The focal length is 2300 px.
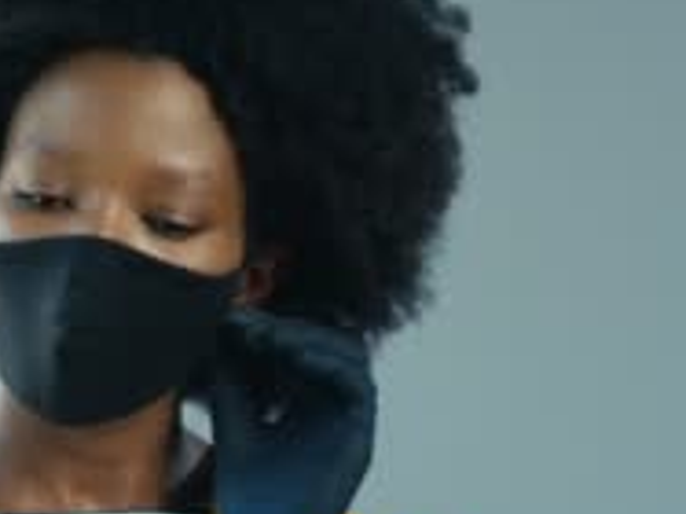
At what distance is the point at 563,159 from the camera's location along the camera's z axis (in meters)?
2.82

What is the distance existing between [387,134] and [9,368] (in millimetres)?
239

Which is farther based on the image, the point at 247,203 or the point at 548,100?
the point at 548,100

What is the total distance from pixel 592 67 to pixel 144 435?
1781 mm

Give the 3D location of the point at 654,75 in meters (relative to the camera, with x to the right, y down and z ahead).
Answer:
(0.37, -0.22, 2.83)

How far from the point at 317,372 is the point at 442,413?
1.75m

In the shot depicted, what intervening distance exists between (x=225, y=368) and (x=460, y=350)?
1722 mm

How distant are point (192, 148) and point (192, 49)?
0.18 ft

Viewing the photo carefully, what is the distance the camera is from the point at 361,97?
1177mm

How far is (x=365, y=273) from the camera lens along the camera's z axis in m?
1.20

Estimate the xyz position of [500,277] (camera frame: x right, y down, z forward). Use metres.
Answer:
(0.19, 0.03, 2.82)

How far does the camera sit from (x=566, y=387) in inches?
111

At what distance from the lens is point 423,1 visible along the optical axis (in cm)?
122

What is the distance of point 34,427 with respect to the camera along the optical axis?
1101mm

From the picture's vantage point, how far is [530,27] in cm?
283

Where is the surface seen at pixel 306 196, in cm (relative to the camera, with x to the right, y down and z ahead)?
(-2, -3, 117)

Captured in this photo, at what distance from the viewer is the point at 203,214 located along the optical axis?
3.54 ft

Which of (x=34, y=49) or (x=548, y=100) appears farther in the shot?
(x=548, y=100)

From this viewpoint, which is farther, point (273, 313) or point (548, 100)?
point (548, 100)

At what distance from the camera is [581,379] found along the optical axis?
2812 millimetres

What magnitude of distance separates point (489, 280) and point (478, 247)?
0.04 m
